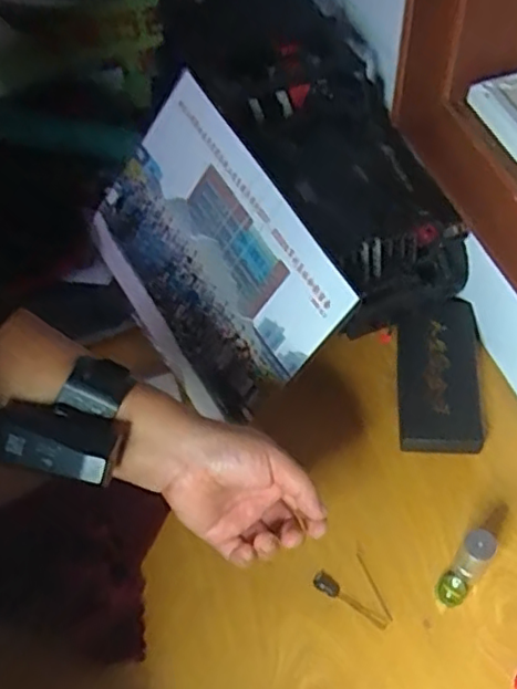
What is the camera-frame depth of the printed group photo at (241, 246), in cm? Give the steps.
Opposite edges: (130, 161), (292, 378)
Actual span parallel to the image plane ≈ 25.5 cm
Apparent span = sqrt((292 - 130)^2 + (378 - 161)^2) = 271 px
Focal length ≈ 680 px
Depth = focal length * actual span / apparent span = 680 * 25.5 / 271 = 64.0 cm
